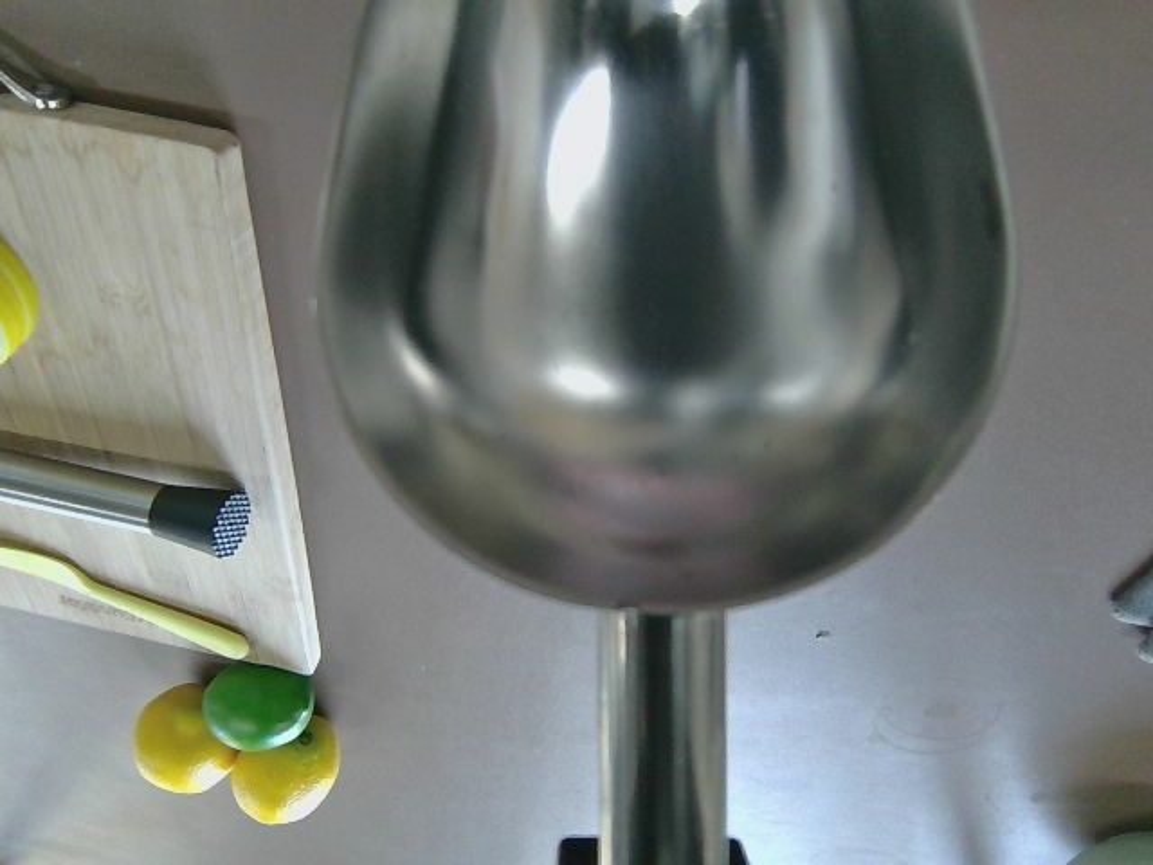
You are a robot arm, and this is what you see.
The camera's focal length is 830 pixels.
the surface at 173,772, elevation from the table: 6 cm
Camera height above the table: 27 cm
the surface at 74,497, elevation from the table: 4 cm
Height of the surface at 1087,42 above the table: 0 cm
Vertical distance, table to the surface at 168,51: 0 cm
